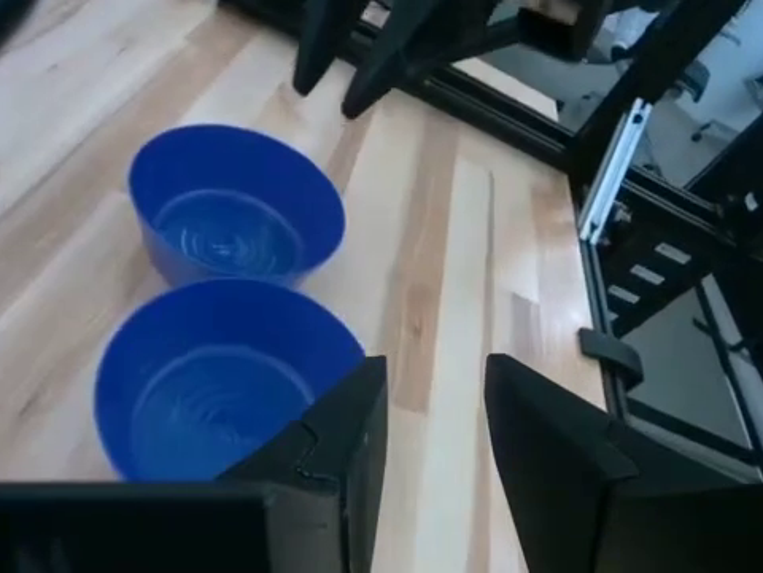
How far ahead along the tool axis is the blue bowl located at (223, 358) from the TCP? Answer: ~14.9 cm
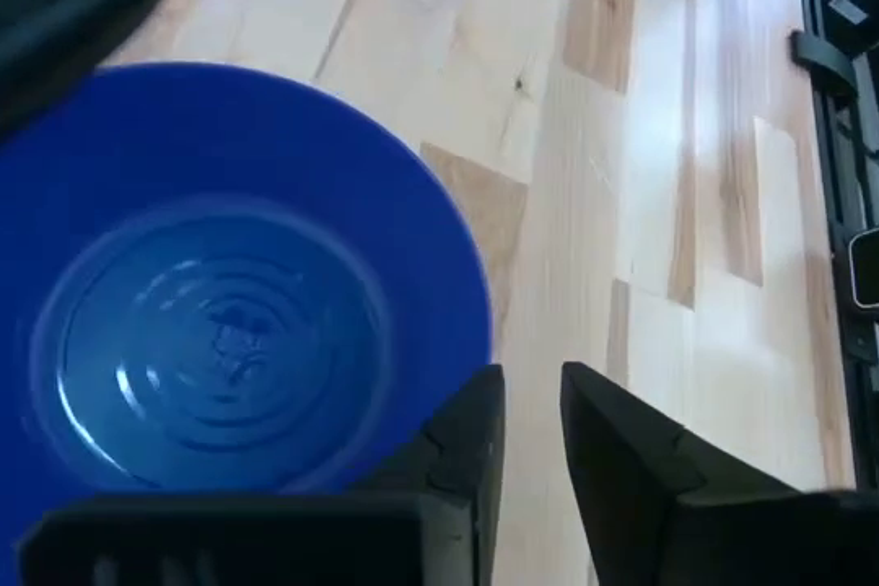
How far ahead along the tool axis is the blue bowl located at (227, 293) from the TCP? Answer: ~5.0 cm
